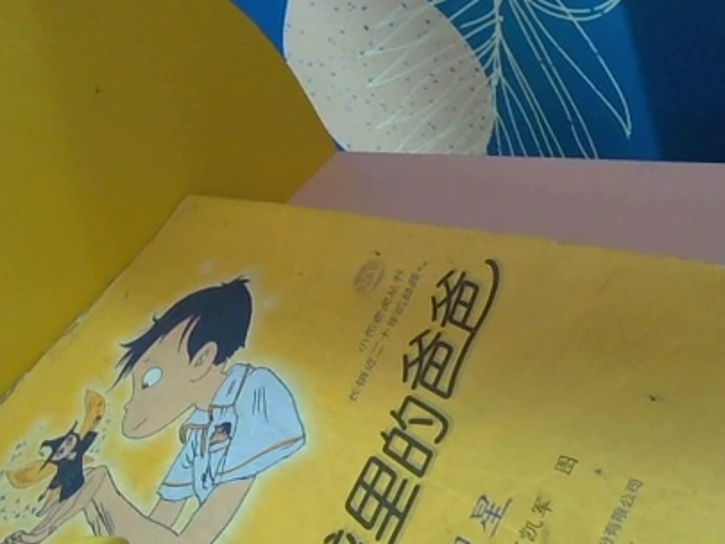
Measured in 3D, the distance from pixel column 165, row 335 to pixel column 194, row 36 is 10.7 cm.
The camera is separated from pixel column 570, row 315 by 13.4 cm.
Comparing pixel column 272, row 444 with pixel column 194, row 36, the object at greater depth is pixel column 194, row 36.
In this image, the depth of pixel column 165, row 335 is roughly 20.9 cm.
Pixel column 387, row 181 is at a depth of 26.1 cm.
